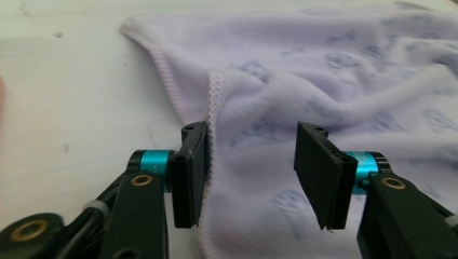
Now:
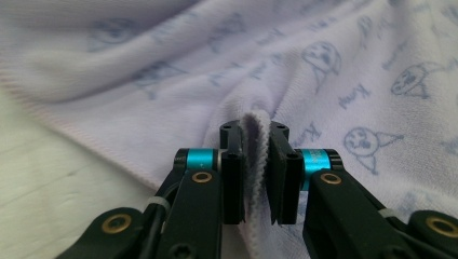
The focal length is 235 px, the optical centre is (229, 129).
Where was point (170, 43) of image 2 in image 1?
hidden
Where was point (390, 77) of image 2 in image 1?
out of view
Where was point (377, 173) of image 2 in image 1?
out of view
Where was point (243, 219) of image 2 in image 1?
on the gripper
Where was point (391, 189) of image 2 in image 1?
out of view
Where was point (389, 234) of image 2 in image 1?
on the gripper
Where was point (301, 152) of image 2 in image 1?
on the gripper
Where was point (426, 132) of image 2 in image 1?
out of view
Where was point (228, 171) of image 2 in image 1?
on the gripper
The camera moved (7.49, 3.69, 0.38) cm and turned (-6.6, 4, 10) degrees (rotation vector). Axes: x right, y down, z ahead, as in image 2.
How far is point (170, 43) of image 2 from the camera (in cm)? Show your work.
Same point in image 1: hidden, so can't triangulate
Depth by eye ≈ 11.4 cm
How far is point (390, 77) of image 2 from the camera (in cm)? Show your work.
Same point in image 1: out of view, so can't triangulate
Depth by eye ≈ 15.4 cm
